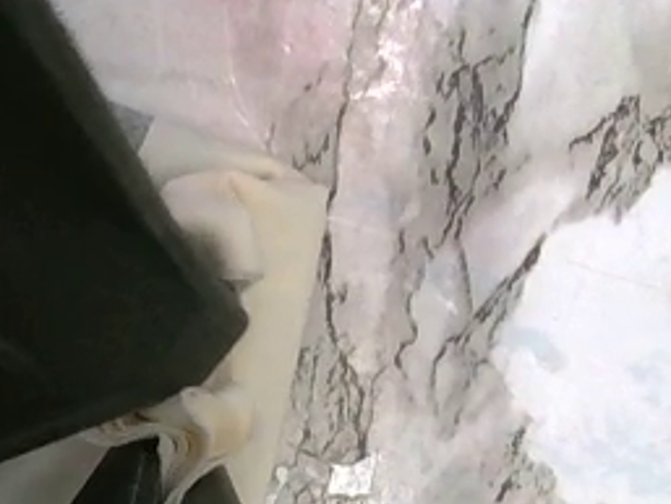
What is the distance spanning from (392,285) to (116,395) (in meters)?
0.056

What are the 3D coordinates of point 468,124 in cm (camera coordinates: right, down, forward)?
(2.0, -1.9, 16.3)

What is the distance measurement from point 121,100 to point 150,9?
0.014 meters

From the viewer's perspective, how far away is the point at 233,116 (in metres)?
0.155

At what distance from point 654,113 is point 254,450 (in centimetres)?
8.2

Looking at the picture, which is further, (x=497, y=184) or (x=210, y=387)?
(x=497, y=184)

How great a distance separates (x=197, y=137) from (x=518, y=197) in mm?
51

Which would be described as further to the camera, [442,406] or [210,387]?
[442,406]

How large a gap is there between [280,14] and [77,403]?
0.070 m

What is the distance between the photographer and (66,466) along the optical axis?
145 millimetres

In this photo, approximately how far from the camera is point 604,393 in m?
0.171

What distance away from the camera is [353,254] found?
0.525 feet

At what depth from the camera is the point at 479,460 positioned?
0.547ft

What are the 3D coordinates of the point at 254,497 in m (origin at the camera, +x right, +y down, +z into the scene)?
(-0.012, 0.037, 0.152)

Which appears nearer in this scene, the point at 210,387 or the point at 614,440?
the point at 210,387

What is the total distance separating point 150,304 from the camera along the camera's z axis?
117mm

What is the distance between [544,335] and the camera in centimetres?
16.8

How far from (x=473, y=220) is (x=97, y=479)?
0.247 ft

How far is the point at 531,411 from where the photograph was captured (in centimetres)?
16.8

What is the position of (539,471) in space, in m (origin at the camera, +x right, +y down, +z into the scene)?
(0.033, 0.036, 0.169)

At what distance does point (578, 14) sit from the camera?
0.165m
